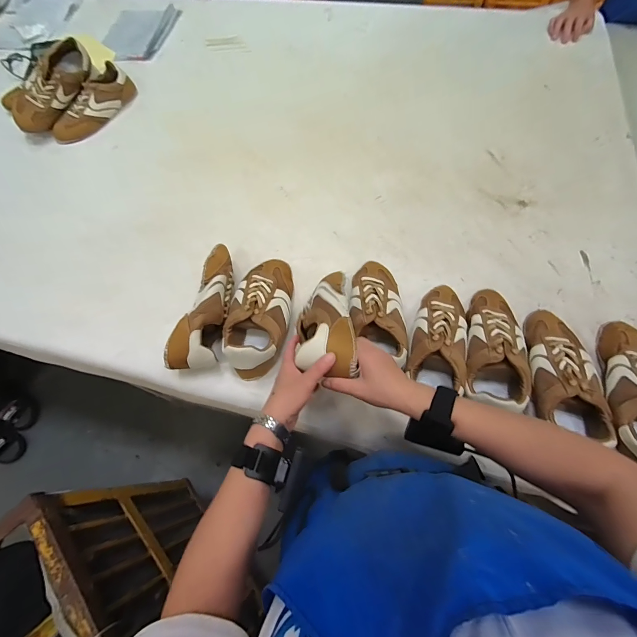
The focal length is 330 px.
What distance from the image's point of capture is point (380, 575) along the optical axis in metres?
0.19

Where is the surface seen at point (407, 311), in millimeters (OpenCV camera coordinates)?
(169, -14, 628)

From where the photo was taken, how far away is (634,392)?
47.4 cm

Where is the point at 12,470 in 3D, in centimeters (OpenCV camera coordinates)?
(-119.9, 59.4, 129.1)

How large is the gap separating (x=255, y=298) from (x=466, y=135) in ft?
2.16

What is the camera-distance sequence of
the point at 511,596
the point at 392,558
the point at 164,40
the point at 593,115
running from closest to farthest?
the point at 511,596, the point at 392,558, the point at 593,115, the point at 164,40

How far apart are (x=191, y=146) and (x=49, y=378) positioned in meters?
1.08

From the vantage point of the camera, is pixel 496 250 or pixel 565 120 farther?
pixel 565 120

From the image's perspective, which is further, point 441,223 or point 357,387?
point 441,223

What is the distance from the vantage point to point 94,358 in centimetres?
62.3

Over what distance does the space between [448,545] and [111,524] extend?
718mm

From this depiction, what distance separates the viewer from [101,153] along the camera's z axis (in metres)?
0.88

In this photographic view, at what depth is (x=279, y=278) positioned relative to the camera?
0.64 metres

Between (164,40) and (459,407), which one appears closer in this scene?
(459,407)

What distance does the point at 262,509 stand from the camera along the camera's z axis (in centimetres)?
35.5

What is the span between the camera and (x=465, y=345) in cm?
53.4

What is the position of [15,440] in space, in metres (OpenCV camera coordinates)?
(-1.196, 0.481, 1.304)

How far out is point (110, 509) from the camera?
2.259 feet

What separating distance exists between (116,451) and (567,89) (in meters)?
1.87

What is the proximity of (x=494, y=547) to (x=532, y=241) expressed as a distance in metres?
0.65

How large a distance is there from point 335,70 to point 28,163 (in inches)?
34.86

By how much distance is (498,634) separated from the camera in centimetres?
15.2

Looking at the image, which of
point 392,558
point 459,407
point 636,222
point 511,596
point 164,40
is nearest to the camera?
point 511,596
